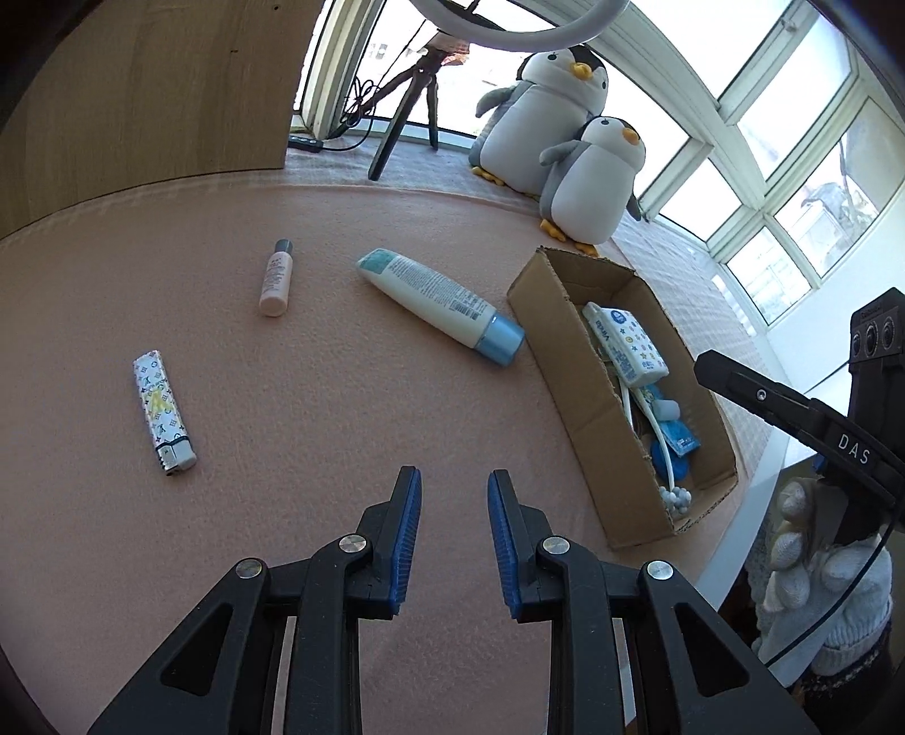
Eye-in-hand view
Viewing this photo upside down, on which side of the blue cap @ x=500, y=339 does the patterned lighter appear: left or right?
right
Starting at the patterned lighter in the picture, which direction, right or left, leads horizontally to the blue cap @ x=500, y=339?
right
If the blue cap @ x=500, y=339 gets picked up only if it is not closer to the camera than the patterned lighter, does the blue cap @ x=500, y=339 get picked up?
yes
